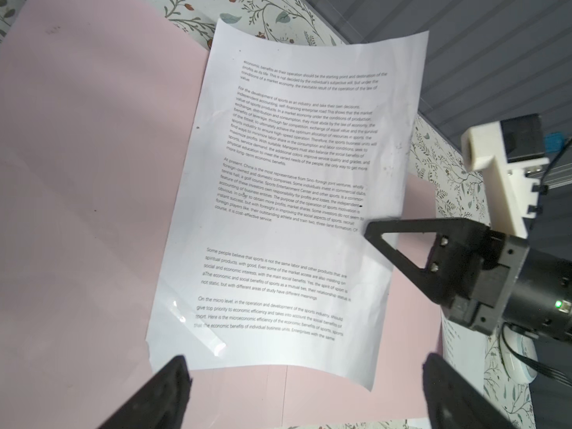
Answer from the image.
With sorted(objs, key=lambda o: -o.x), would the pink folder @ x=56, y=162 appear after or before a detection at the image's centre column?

after

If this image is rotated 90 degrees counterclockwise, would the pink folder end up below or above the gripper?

below

